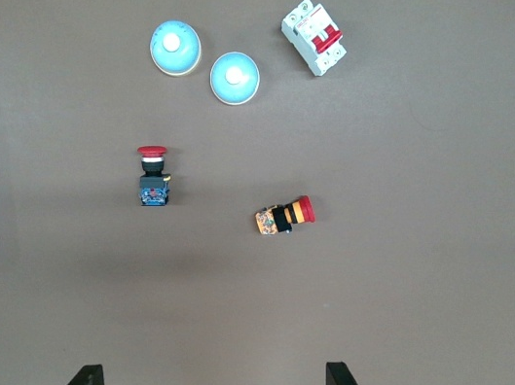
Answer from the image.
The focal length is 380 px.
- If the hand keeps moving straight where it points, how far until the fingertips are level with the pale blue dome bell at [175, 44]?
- 30.9 cm from the fingertips.
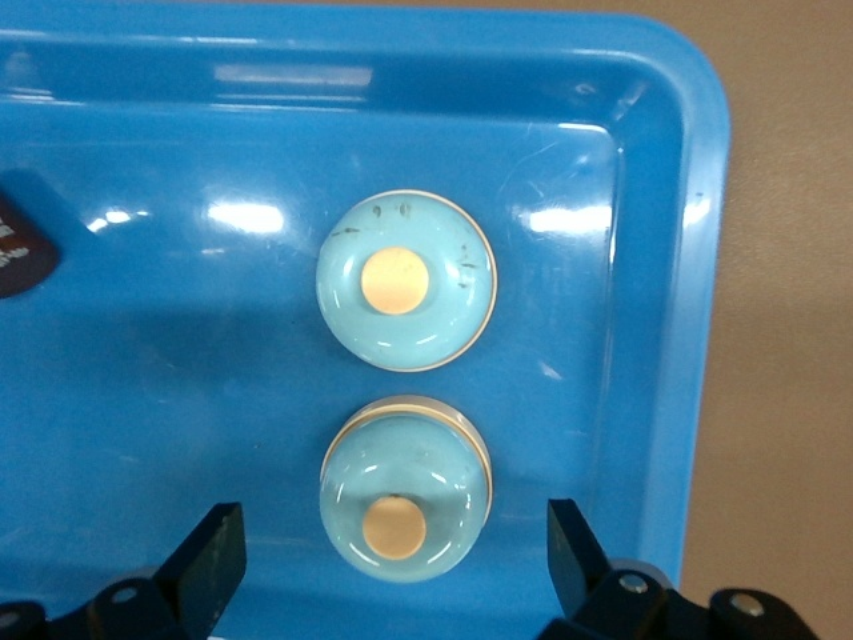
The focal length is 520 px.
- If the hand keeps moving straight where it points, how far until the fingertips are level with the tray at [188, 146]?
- 4.7 cm from the fingertips.
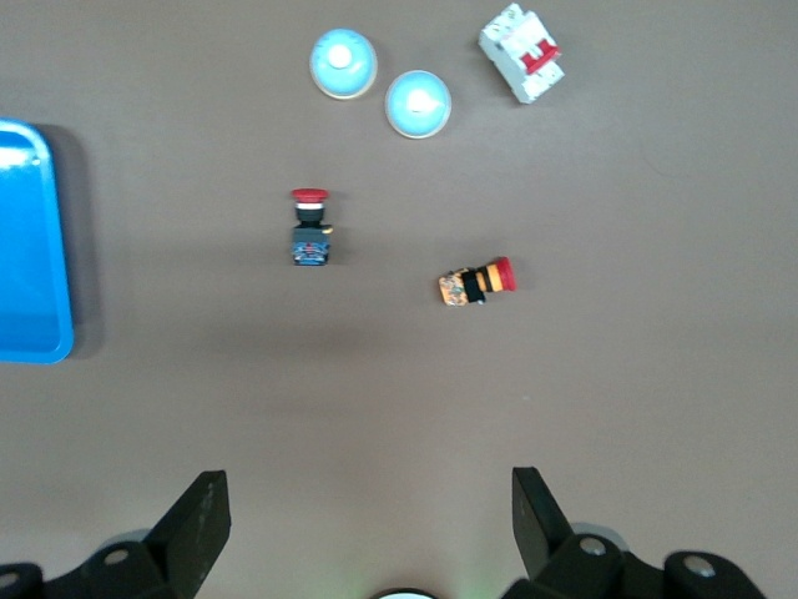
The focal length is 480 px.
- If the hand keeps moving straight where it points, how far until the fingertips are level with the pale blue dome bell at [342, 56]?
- 31.0 cm from the fingertips.
